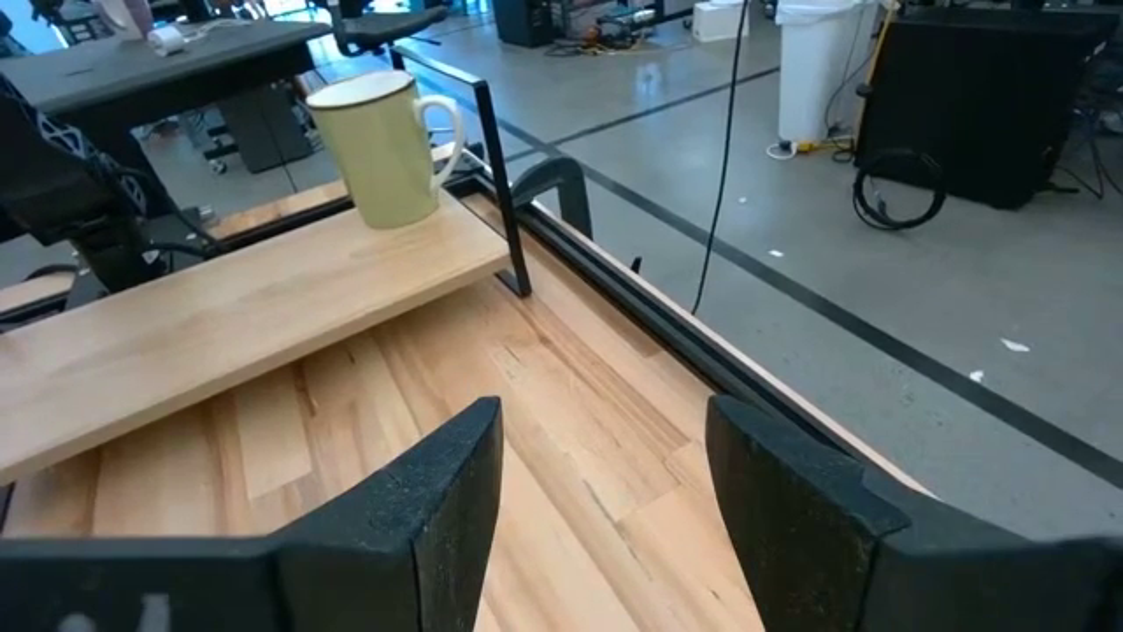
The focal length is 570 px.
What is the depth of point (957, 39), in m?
1.821
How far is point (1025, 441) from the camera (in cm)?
122.5
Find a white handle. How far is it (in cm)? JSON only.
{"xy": [453, 111], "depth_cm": 42.0}
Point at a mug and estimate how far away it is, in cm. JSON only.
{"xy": [369, 107], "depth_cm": 44.9}
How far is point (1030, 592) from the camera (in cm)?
4.2
